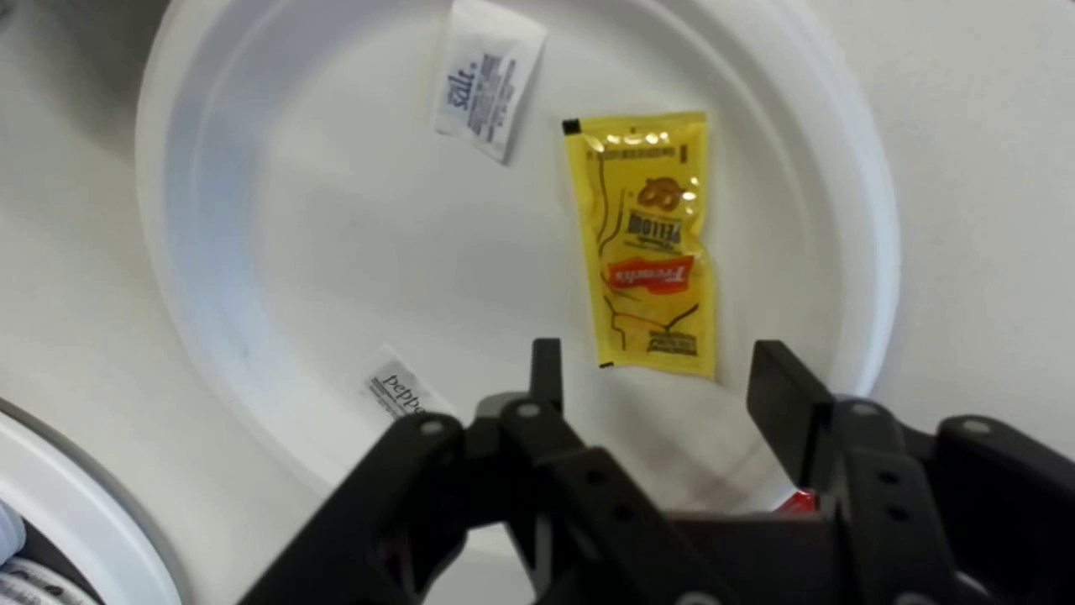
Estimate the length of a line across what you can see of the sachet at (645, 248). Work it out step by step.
Real span ≈ 3.4 cm
Edges: (583, 253), (703, 245)
Span in pixels = √((703 − 583)² + (253 − 245)²) = 120 px
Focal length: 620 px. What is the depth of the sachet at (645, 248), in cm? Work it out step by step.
Distance from the camera = focal length × real span / span in pixels = 620 × 3.4 / 120 = 17.6 cm
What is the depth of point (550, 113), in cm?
16.7
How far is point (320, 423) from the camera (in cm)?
23.4
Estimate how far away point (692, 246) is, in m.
0.170
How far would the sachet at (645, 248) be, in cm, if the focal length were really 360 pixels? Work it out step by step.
Distance from the camera = focal length × real span / span in pixels = 360 × 3.4 / 120 = 10.2 cm
